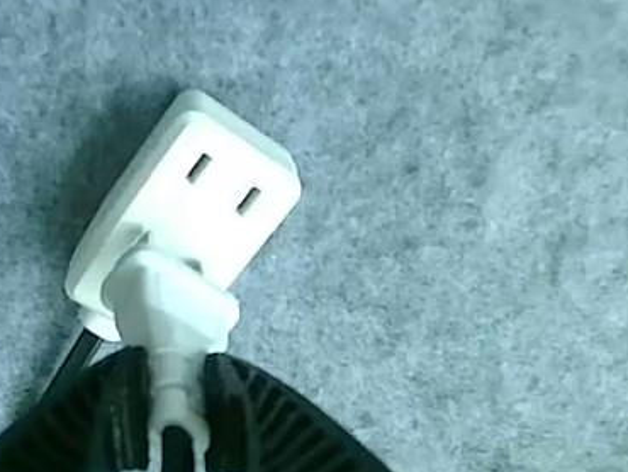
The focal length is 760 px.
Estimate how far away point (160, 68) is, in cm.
15.3
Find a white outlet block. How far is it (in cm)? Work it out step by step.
Pixel: (201, 191)
Endpoints: (112, 187), (239, 275)
Span in pixels = √((239 - 112)² + (275 - 187)²) = 155 px
True span ≈ 3.1 cm
Depth = focal length × true span / span in pixels = 760 × 3.1 / 155 = 15.2 cm
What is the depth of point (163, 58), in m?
0.153
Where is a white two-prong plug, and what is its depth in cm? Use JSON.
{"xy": [167, 304], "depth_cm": 13.1}
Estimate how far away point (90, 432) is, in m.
0.101
